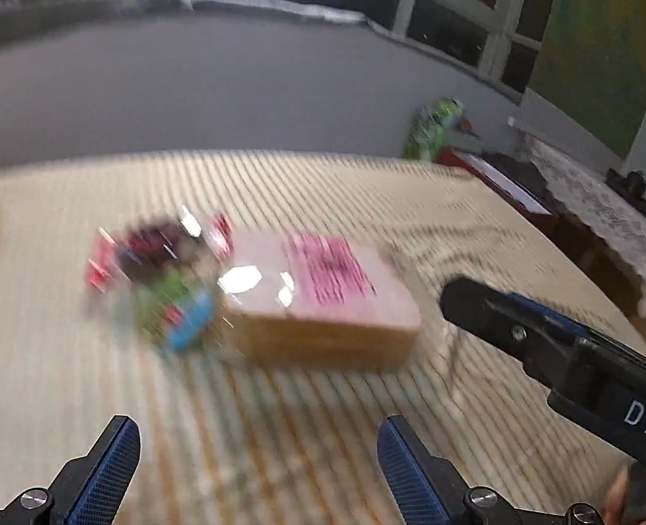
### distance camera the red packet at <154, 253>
17.8 cm

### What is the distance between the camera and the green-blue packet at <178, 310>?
16.3 cm

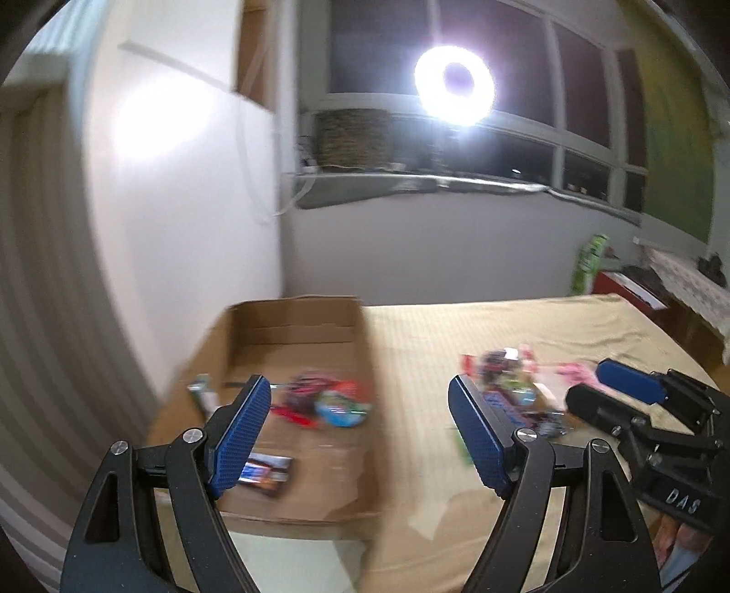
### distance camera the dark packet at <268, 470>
17.2 cm

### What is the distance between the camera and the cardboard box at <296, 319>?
34.3 cm

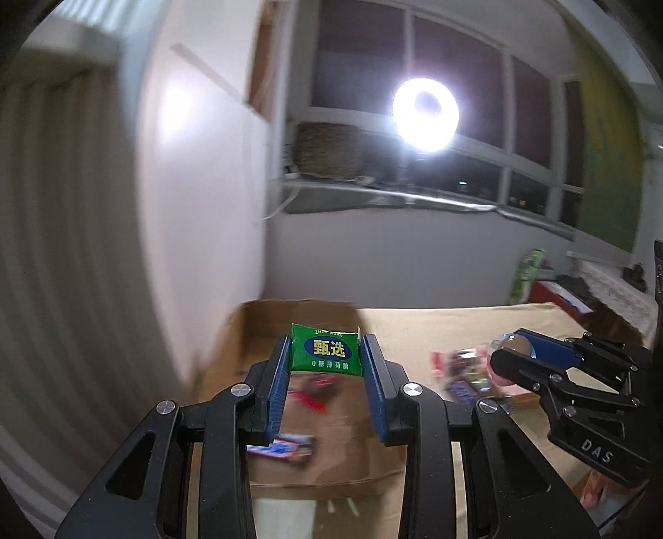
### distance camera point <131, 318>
19.1 cm

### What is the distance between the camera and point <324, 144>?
130.5 cm

